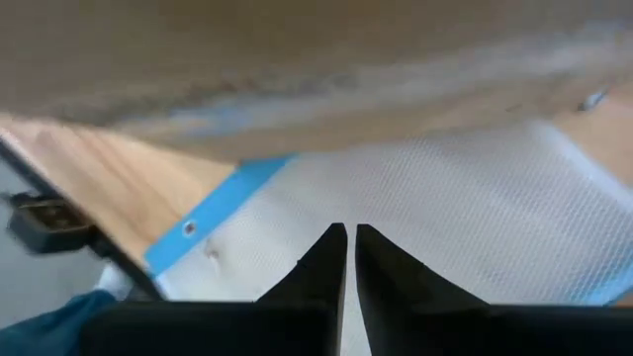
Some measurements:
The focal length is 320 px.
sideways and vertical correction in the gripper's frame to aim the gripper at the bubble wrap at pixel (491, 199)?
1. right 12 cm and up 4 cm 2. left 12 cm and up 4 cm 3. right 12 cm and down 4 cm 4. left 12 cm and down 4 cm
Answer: 3
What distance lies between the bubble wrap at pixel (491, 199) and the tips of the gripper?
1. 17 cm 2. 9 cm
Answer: 1
